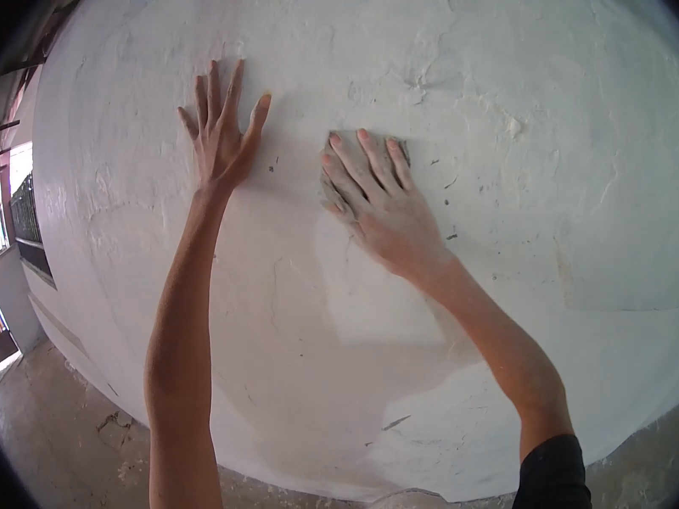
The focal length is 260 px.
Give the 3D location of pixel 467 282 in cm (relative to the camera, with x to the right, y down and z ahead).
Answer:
(13.5, 2.9, 25.3)

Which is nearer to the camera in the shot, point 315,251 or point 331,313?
point 315,251

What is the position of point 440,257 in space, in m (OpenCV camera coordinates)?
(0.105, 0.003, 0.260)

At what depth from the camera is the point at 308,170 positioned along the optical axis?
0.991 ft

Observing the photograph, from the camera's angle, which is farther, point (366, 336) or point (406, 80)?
point (366, 336)

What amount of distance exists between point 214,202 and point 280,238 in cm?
10.6

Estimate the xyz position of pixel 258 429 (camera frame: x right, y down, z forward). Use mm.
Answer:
(-244, 508, 613)

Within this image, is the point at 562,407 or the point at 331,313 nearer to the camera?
the point at 562,407

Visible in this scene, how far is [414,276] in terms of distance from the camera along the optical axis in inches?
10.64

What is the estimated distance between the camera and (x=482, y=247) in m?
0.305

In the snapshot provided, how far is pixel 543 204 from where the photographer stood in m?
0.256

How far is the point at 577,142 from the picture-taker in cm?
20.4

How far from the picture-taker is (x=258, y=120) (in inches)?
10.52

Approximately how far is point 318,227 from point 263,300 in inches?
6.16

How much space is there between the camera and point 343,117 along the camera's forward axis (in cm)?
26.8

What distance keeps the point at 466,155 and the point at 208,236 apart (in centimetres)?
30.3

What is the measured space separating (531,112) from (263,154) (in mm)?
334

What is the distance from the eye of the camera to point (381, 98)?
9.87 inches

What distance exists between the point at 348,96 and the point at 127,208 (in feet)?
1.496

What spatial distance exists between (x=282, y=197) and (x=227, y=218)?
94 mm

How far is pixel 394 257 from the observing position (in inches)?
10.95
